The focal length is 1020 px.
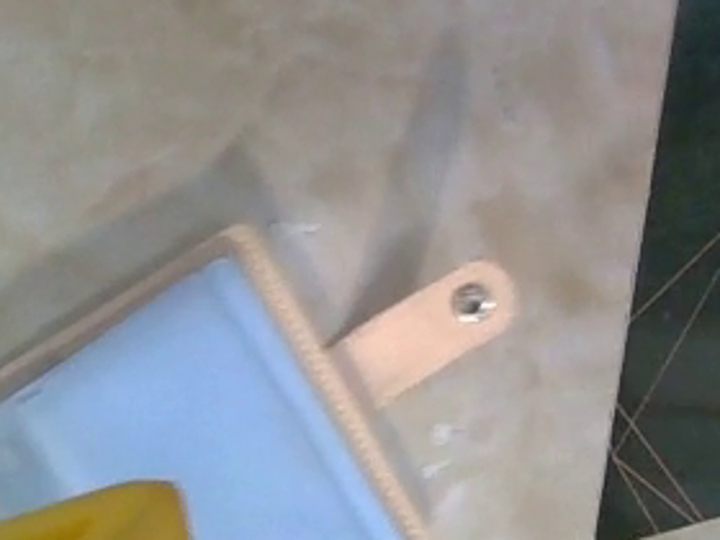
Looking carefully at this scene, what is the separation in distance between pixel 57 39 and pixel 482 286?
142 millimetres

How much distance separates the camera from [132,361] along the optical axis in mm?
232

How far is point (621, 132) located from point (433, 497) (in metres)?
0.183

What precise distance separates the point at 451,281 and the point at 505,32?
0.407 ft

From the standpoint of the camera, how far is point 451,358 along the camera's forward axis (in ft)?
0.939

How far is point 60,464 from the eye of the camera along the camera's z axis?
0.710 feet

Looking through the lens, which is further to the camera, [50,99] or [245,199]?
[245,199]

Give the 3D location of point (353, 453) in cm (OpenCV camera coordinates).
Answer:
(-0.1, 4.6, 26.1)

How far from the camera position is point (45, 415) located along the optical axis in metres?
0.218

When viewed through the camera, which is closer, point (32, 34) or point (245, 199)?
point (32, 34)

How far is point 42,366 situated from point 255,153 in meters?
0.082

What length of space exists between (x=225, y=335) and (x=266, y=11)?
0.324 ft

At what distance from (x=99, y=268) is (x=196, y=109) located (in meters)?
0.053

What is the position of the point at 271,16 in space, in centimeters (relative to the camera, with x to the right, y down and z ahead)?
(-2.5, -7.3, 29.1)

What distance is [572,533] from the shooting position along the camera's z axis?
0.315m

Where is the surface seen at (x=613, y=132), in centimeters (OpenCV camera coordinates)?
(10.1, -5.5, 39.2)

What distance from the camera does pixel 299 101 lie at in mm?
289

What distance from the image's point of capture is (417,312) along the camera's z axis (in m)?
0.284

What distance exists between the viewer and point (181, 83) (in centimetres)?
26.4

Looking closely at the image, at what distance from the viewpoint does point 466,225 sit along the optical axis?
1.055 ft
